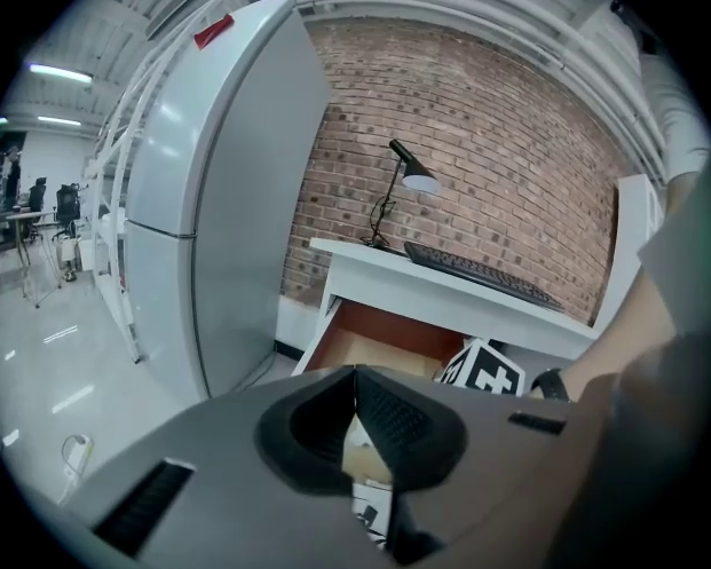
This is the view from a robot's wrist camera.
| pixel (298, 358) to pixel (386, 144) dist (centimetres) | 125 |
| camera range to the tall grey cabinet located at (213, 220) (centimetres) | 36 |
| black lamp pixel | (409, 174) |
